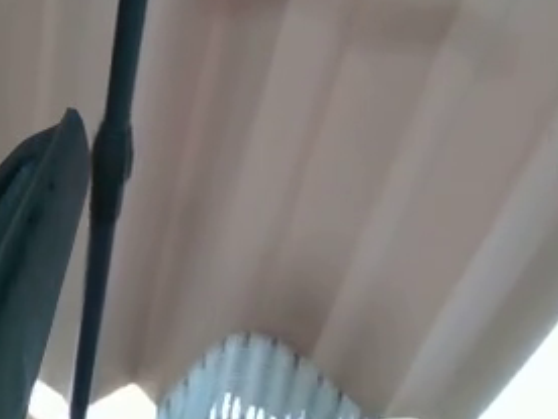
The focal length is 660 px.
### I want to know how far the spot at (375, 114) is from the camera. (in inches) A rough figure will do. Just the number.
33

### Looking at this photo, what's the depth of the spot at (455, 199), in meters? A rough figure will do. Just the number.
0.97

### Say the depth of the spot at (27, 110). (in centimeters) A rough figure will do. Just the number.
77

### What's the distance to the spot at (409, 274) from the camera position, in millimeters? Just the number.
1068

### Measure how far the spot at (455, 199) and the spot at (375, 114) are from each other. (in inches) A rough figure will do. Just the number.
8

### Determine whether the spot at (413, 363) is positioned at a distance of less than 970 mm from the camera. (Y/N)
N

